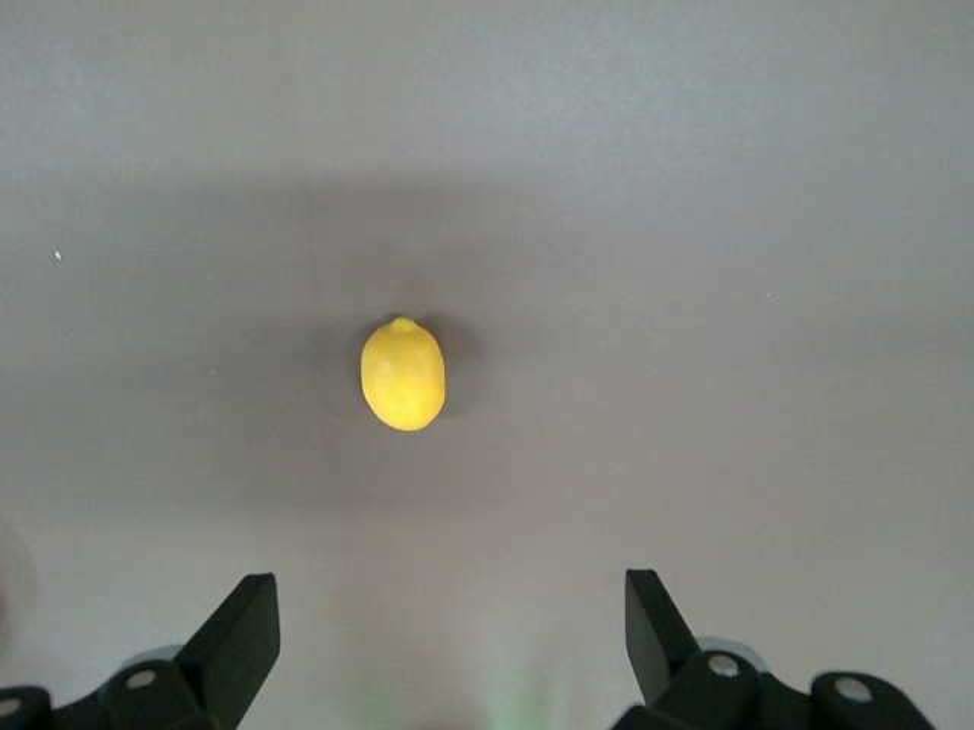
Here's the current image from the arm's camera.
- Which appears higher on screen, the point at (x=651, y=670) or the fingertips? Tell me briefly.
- The fingertips are higher in the photo.
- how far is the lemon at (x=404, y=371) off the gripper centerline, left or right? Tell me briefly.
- 5.0cm left, more or less.
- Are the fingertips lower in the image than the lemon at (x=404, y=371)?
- Yes.
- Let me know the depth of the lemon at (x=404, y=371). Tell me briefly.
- Roughly 43.2cm from the viewpoint.
